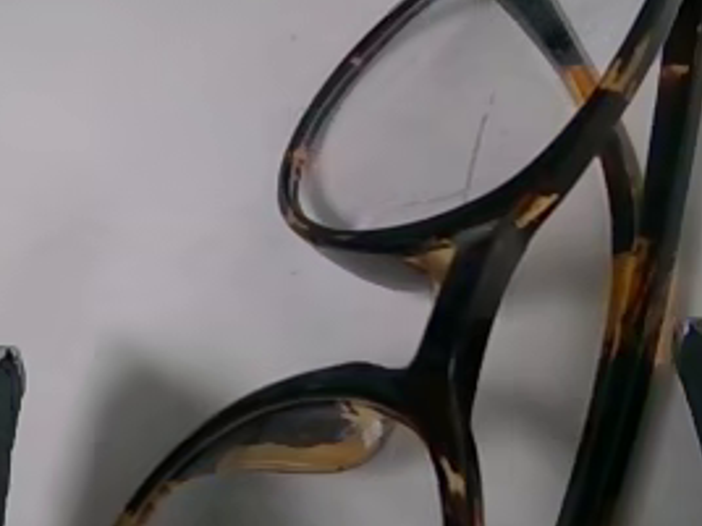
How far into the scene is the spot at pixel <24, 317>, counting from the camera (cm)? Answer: 13.0 centimeters
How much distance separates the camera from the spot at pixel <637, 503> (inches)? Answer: 4.2 inches
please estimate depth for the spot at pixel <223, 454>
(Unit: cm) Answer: 10.7 centimeters
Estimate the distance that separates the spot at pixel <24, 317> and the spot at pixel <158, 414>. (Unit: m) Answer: 0.024 meters
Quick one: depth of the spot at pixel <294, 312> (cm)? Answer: 12.5 centimeters
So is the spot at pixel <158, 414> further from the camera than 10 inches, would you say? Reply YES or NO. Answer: NO
